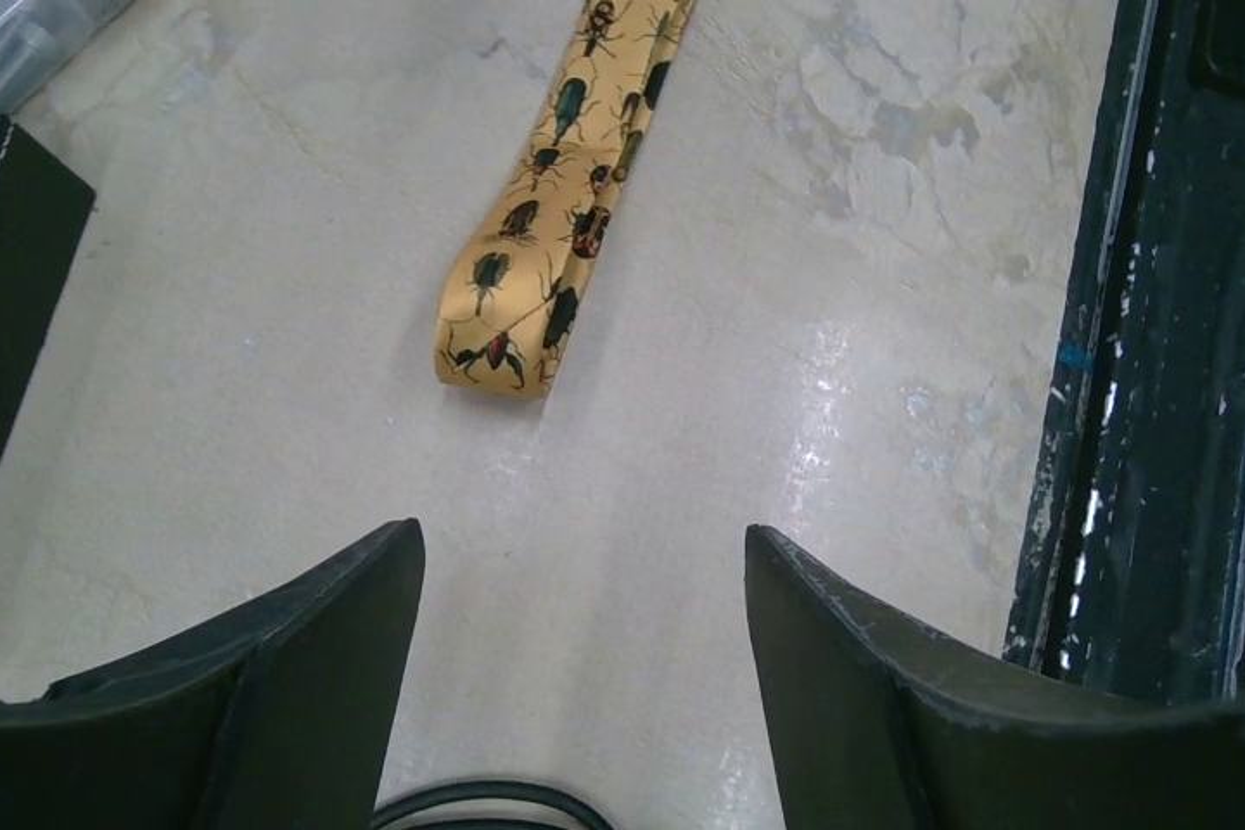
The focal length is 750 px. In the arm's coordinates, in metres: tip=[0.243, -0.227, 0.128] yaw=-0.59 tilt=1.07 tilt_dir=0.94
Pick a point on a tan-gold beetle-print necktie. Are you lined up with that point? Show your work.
Tan-gold beetle-print necktie: at (524, 263)
Where the gripper would land if lowered vertically: (569, 563)
Offset right in the picture ~ -0.017 m
Offset up in the picture ~ 0.088 m
Picture right, in the arm's axes = (cos(yaw), sin(yaw)) = (cos(-0.59), sin(-0.59)) = (0.831, -0.556)
Picture up, in the arm's axes = (-sin(yaw), cos(yaw)) = (0.556, 0.831)
Move = offset right * picture right + offset up * picture up = -0.017 * (0.831, -0.556) + 0.088 * (0.556, 0.831) = (0.035, 0.083) m
New position = tip + move = (0.243, -0.227) + (0.035, 0.083) = (0.278, -0.144) m
Length of the move = sqrt(0.035**2 + 0.083**2) = 0.090 m
Lined up (within 0.02 m)? 0.090 >= 0.02, so no
